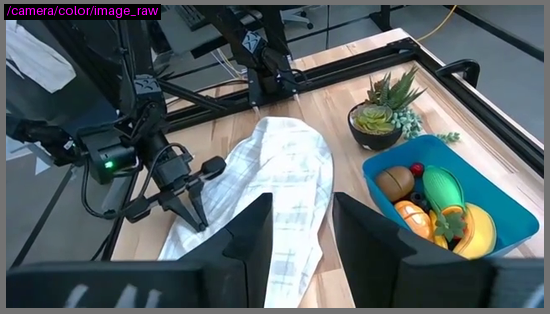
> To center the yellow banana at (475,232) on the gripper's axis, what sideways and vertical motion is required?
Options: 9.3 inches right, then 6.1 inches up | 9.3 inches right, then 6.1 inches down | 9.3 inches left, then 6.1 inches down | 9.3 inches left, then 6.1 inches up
9.3 inches right, then 6.1 inches down
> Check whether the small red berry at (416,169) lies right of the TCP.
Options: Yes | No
Yes
